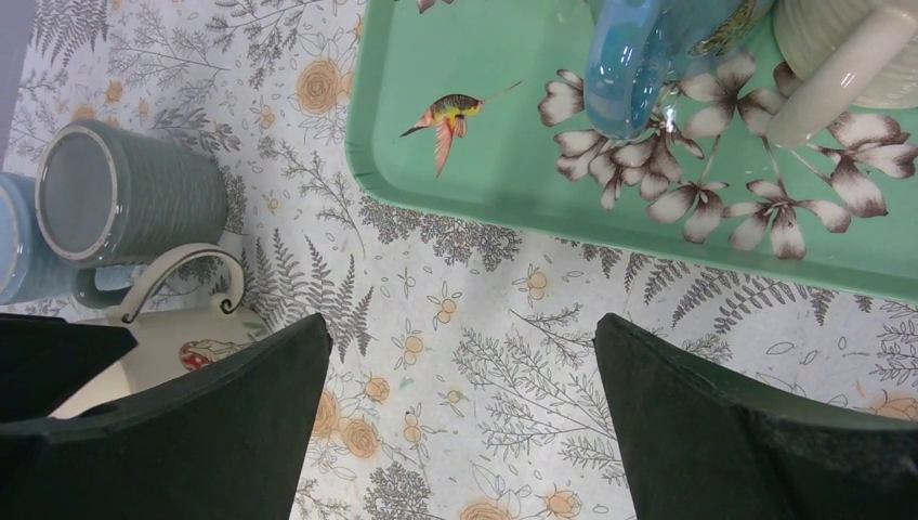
(1) Which one, the tray @ <467, 48> or the handle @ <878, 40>, is closer to the gripper's fingertips?
Solution: handle
(2) I'm trying to figure out the layout here. Is the light blue mug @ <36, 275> on the left or the right of the handle in the photo?
Solution: left
(3) To reach the handle, which is stationary, would the light blue mug move closer to the camera or farther from the camera?
Solution: closer
(4) Relative to the photo, should the light blue mug be pushed down or up so it arrives at the tray @ <467, 48>?
Solution: up
